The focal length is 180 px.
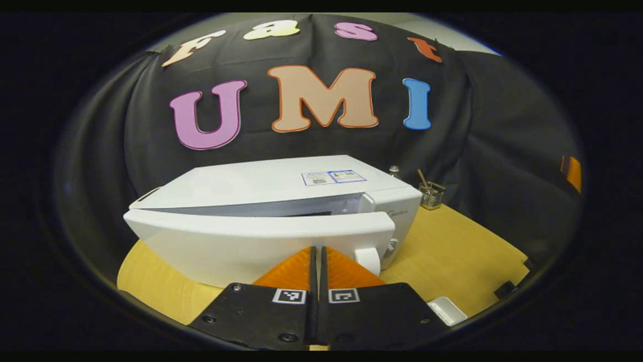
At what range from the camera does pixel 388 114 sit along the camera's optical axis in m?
0.570

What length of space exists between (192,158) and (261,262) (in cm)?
54.4

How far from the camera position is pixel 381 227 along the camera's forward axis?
151mm

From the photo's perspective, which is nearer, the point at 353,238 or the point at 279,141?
the point at 353,238

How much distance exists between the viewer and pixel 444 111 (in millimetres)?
596

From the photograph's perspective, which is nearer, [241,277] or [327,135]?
[241,277]

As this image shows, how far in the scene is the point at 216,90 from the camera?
0.426 metres

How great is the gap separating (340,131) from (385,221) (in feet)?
1.544

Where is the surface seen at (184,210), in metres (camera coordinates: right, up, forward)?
(-0.169, -0.040, 0.166)

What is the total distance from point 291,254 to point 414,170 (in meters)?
0.696

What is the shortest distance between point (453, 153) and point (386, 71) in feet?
1.849

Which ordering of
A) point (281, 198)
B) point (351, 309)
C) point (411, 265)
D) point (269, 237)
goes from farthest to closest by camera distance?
point (411, 265)
point (281, 198)
point (269, 237)
point (351, 309)

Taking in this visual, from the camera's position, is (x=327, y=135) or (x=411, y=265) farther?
(x=327, y=135)

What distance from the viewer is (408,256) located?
1.142 feet

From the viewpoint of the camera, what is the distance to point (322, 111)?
532 millimetres

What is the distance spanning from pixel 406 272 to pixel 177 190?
47.0 centimetres

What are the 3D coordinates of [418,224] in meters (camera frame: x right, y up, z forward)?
(0.303, -0.151, 0.475)

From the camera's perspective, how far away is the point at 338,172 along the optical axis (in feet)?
0.909

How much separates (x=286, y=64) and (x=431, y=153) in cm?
69.7

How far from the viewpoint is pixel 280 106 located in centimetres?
49.8

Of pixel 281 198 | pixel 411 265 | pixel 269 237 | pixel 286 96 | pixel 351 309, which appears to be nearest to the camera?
pixel 351 309

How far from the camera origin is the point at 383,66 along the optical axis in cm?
48.8

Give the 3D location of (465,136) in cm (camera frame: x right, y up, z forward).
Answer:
(75.3, 27.2, 66.1)
